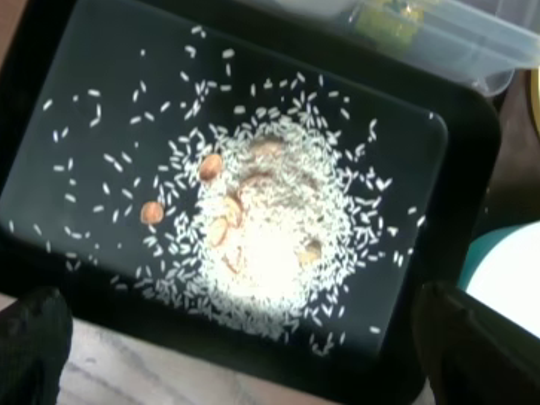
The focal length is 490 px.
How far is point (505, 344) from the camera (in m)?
0.064
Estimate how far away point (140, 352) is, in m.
0.288
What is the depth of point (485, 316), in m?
0.070
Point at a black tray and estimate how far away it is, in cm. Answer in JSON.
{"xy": [109, 9], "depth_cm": 29.3}
